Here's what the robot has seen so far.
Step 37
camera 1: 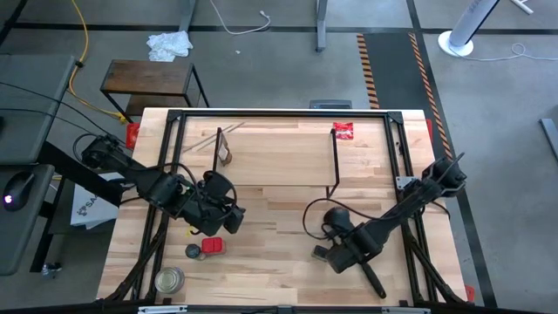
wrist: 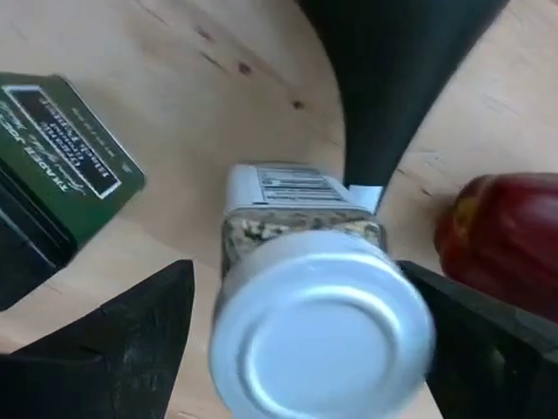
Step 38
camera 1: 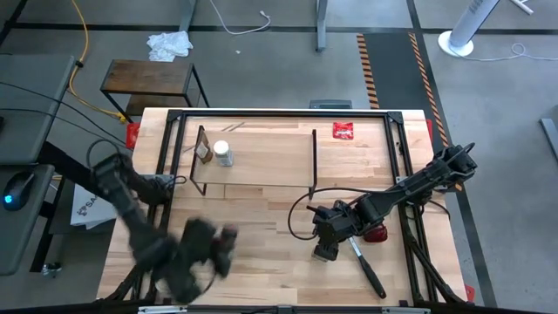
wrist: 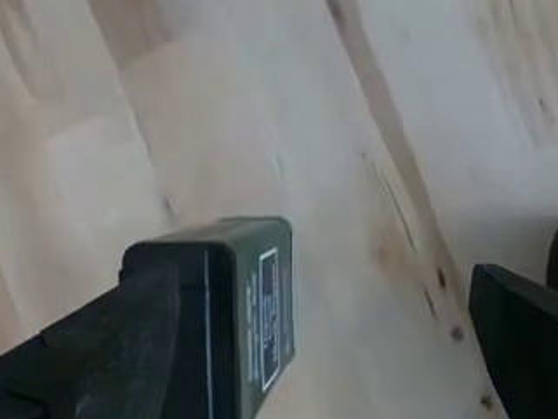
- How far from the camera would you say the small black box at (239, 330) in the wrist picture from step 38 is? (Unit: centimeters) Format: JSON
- {"estimate_cm": 15.2}
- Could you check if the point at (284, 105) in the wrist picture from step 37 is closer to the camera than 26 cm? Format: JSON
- {"estimate": true}
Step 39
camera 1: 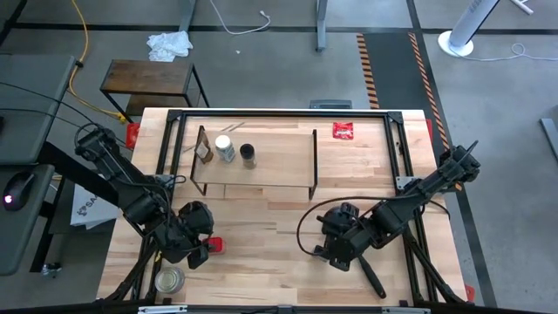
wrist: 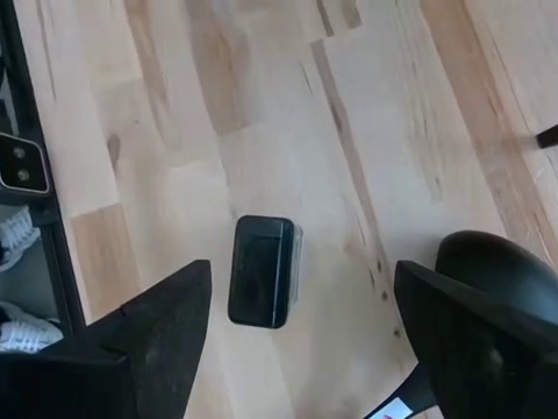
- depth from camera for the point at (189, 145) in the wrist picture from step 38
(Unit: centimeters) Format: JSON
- {"estimate_cm": 22.9}
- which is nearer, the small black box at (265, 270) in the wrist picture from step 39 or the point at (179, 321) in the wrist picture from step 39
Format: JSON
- {"estimate": "point at (179, 321) in the wrist picture from step 39"}
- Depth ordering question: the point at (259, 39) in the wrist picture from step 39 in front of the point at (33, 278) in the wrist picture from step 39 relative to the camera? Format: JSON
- {"estimate": true}
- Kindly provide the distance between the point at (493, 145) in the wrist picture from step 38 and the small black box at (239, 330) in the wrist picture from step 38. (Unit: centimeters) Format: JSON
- {"estimate_cm": 11.7}
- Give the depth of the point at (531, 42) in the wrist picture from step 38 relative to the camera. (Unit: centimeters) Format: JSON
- {"estimate_cm": 20.0}
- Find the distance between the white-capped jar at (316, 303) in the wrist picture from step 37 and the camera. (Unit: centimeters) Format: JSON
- {"estimate_cm": 6.7}
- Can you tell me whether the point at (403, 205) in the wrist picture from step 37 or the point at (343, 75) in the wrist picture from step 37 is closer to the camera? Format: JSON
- {"estimate": "point at (343, 75) in the wrist picture from step 37"}
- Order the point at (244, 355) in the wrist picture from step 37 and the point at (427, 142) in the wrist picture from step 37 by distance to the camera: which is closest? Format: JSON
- {"estimate": "point at (244, 355) in the wrist picture from step 37"}
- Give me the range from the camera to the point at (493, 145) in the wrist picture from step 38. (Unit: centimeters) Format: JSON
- {"estimate_cm": 20.5}
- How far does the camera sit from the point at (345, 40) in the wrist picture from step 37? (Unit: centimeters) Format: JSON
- {"estimate_cm": 11.6}
